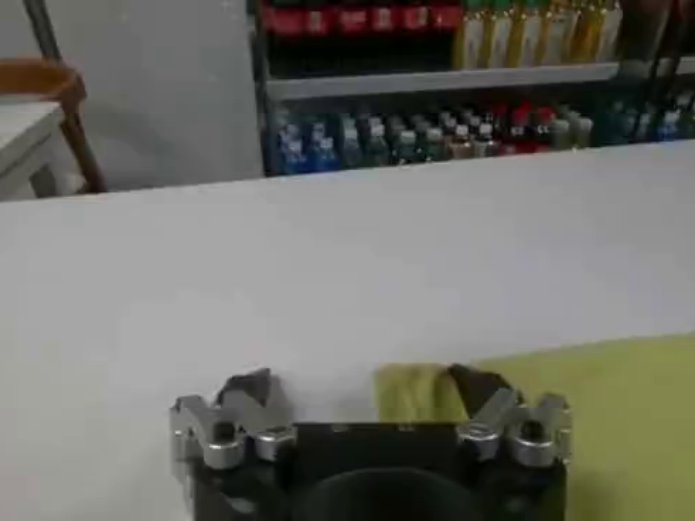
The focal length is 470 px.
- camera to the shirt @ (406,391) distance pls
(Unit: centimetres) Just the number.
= 21.6
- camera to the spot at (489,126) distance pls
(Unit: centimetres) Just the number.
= 124.9
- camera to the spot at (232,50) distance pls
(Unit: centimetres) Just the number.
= 152.5
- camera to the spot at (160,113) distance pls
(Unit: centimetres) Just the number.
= 160.1
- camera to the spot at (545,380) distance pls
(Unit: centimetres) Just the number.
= 22.4
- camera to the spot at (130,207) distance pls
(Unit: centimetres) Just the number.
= 39.1
